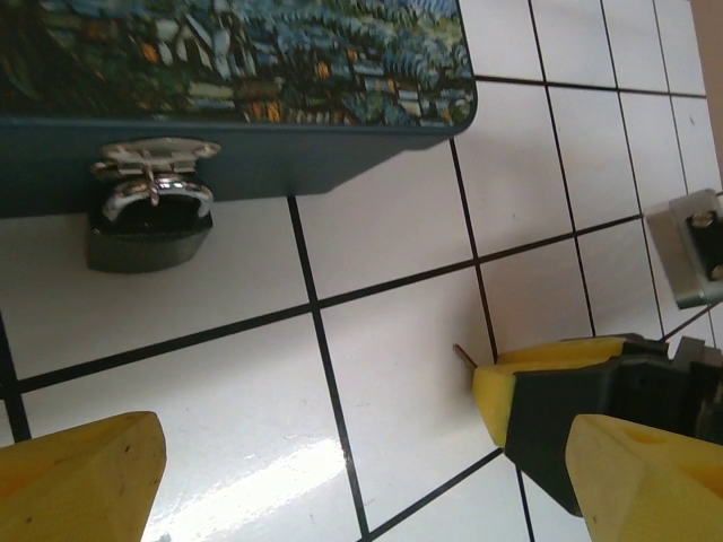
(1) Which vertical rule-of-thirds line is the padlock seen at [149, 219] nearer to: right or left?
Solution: left
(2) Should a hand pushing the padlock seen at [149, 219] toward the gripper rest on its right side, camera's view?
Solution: no
